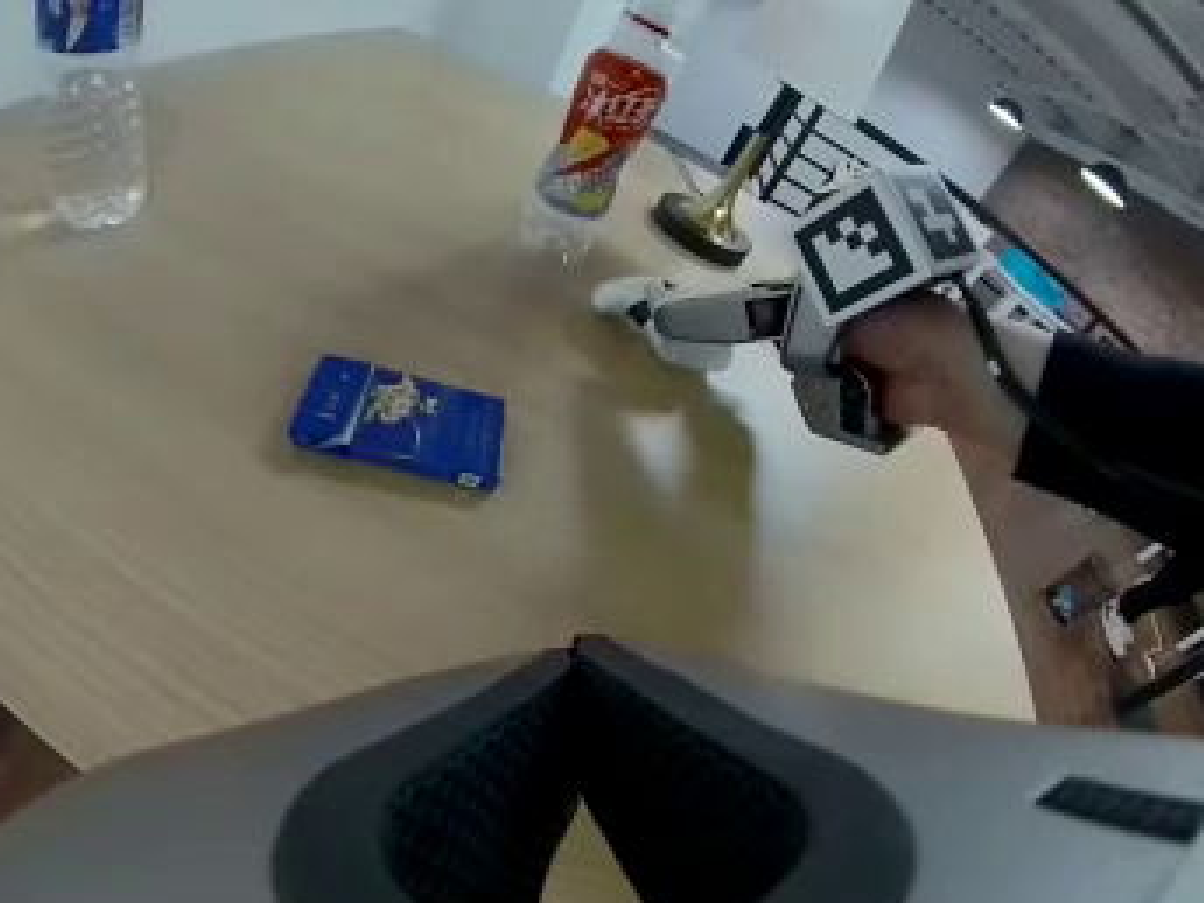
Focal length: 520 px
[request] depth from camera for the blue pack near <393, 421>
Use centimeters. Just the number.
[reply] 25.5
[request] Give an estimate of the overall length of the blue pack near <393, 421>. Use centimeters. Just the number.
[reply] 10.5
